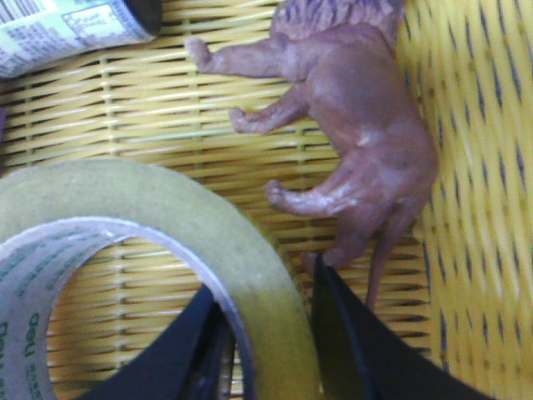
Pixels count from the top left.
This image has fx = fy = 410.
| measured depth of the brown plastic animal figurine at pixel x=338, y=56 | 0.12m |
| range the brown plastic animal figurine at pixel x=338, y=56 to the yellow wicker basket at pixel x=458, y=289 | 0.08m |
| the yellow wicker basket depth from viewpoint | 0.13m |
